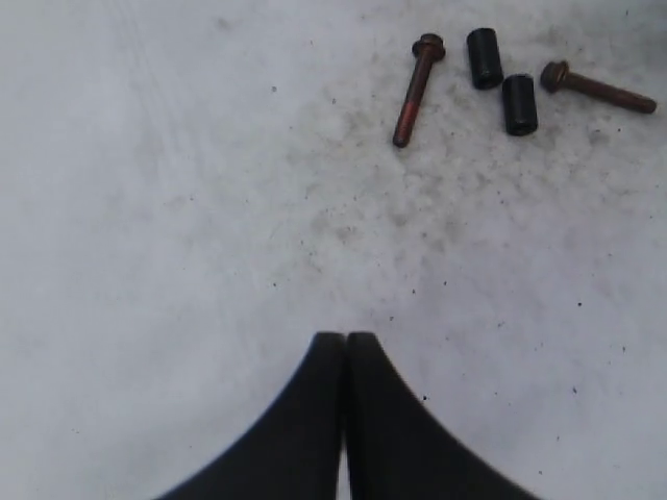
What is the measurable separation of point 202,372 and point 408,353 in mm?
102

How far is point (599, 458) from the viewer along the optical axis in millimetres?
255

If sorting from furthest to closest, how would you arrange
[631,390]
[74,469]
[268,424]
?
[631,390] → [74,469] → [268,424]

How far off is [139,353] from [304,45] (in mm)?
201

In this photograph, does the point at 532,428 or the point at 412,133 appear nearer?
the point at 532,428

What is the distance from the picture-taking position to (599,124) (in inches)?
12.73

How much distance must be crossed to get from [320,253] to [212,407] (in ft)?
0.302

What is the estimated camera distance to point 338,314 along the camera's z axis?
0.264 metres

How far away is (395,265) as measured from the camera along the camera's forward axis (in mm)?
277

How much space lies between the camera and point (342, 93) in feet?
1.017

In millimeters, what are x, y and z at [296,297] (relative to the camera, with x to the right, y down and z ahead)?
(-20, 36, 265)

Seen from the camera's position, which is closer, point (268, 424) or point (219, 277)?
point (268, 424)

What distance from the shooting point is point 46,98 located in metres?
0.286

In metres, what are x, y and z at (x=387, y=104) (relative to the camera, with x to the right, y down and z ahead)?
(0.032, -0.074, 0.311)

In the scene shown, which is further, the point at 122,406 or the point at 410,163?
the point at 410,163

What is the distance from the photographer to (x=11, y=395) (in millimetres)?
234

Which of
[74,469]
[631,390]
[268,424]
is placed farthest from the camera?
[631,390]

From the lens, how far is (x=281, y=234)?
275 mm

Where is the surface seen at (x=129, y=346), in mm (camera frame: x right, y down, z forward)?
(-98, 57, 247)

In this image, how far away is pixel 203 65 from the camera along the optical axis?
1.001 ft

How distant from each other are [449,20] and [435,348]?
0.211m

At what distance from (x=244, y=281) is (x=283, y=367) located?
48 millimetres
